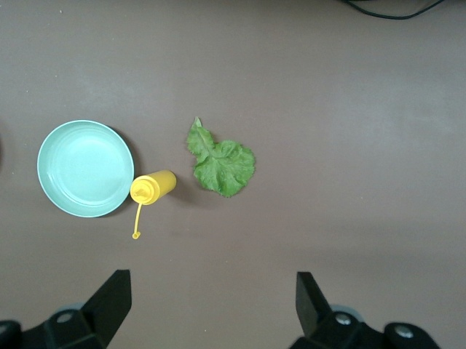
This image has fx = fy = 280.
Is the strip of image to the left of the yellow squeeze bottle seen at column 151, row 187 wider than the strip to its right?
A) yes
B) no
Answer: B) no
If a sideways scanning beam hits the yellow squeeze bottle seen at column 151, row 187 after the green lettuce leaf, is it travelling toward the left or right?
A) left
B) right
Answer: A) left
